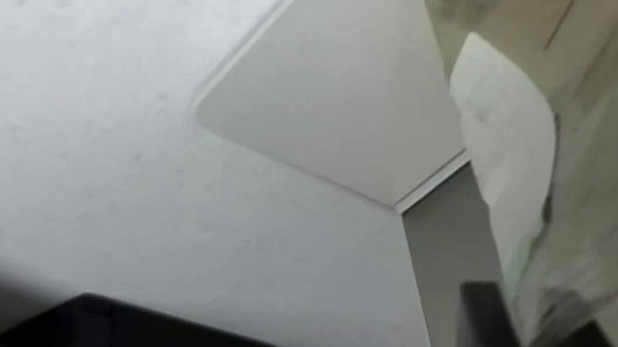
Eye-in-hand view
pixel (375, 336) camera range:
44.9 centimeters
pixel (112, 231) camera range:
36.3 centimeters
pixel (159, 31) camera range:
28.7 centimeters
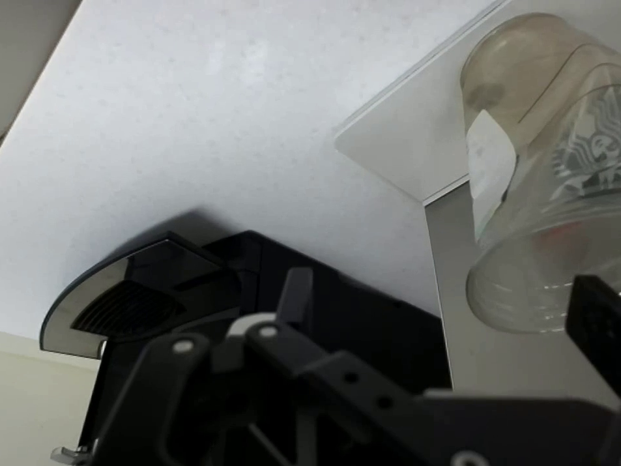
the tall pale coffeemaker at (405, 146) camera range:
31.2 centimeters
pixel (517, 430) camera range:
8.4 centimeters
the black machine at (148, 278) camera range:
41.7 centimeters
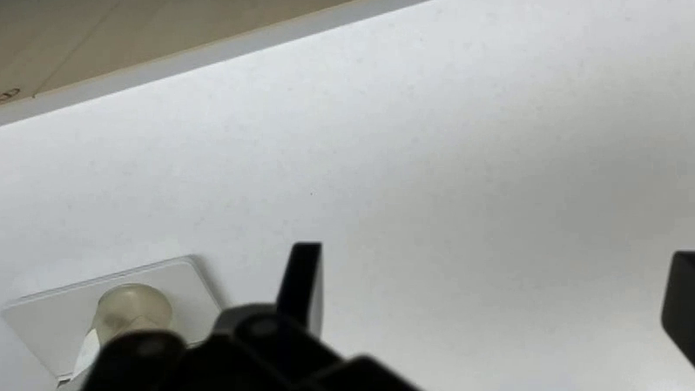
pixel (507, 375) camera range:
67.4 centimeters
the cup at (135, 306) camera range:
54.3 centimeters
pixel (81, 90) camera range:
50.6 centimeters
